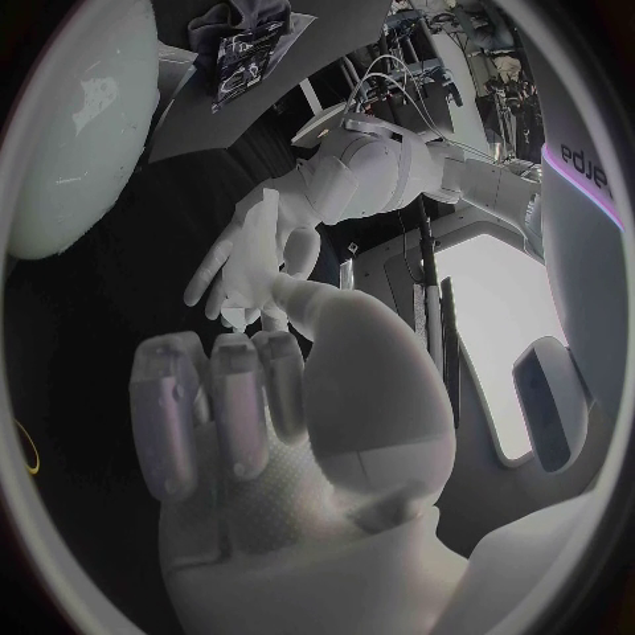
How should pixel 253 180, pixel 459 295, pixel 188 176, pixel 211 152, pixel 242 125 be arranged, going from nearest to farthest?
pixel 242 125 → pixel 188 176 → pixel 211 152 → pixel 253 180 → pixel 459 295

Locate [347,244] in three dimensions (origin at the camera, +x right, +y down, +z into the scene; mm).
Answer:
(610, -1038, 3014)

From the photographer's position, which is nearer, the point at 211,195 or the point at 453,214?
the point at 211,195

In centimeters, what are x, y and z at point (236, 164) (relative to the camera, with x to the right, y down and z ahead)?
(-52.9, -84.3, 98.9)

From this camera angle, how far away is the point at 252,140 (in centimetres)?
124.2

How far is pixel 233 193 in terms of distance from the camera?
3.019 feet

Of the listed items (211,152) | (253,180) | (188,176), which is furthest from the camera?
(253,180)

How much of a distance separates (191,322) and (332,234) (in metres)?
2.762

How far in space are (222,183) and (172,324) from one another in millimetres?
734

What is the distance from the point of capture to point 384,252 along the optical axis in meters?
2.696

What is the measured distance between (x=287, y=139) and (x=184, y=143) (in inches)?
101.54

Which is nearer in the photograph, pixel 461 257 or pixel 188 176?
pixel 188 176

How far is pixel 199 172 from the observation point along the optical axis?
0.684 meters

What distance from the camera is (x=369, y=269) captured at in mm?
2662

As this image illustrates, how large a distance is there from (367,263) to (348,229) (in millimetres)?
571

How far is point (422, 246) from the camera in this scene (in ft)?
1.812

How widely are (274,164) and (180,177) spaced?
128.0 centimetres

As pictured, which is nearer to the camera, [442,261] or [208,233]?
[208,233]

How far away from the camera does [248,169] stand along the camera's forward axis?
1115 mm

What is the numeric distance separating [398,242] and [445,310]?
2551mm

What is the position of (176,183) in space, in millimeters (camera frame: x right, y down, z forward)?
(-598, -472, 558)

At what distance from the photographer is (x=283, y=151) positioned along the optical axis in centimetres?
191.6

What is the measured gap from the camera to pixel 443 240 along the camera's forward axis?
203.9 cm
